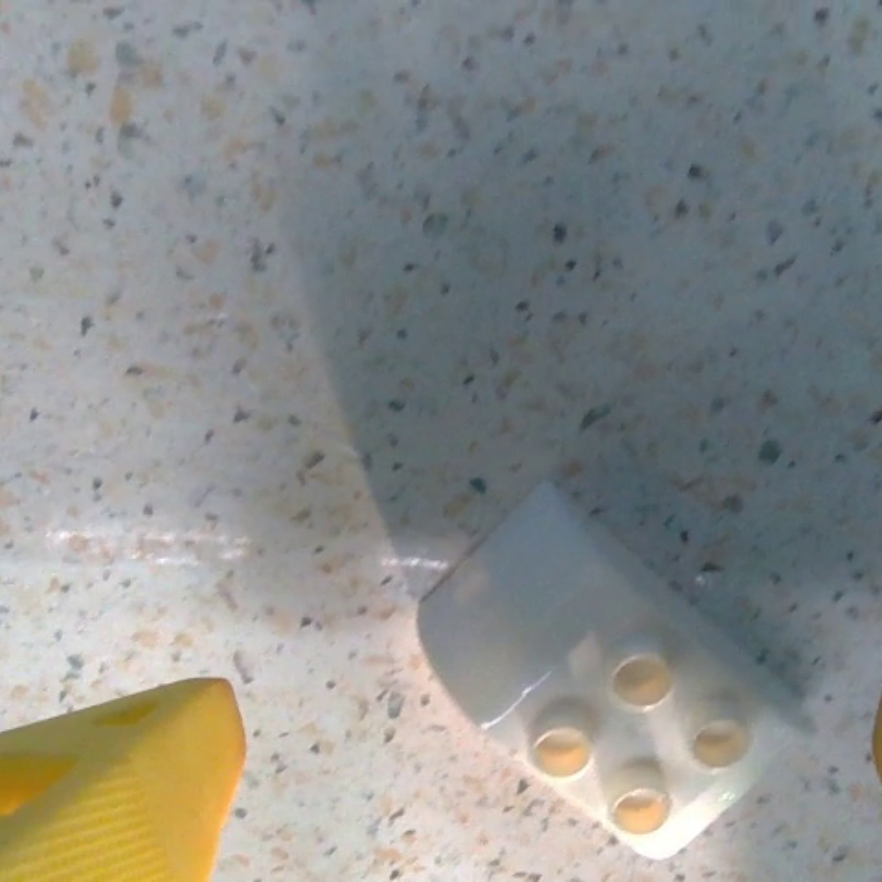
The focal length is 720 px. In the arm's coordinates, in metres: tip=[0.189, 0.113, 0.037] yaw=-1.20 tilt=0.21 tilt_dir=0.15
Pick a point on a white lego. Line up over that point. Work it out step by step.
White lego: at (554, 638)
Where the gripper would land: (552, 655)
Offset right in the image ≈ 0.001 m
Offset up in the image ≈ 0.002 m
Image right, in the arm's axes = (cos(yaw), sin(yaw)) = (cos(-1.20), sin(-1.20)) = (0.362, -0.932)
Image up, in the arm's axes = (-sin(yaw), cos(yaw)) = (0.932, 0.362)
Move = offset right * image right + offset up * image up = 0.001 * (0.362, -0.932) + 0.002 * (0.932, 0.362) = (0.002, 0.000) m
Goal = tip + move = (0.189, 0.113) + (0.002, 0.000) = (0.191, 0.113) m
Distance to move = sqrt(0.002^2 + 0.000^2) = 0.002 m
Lined up before the move (within 0.02 m)? 0.002 < 0.02, so yes
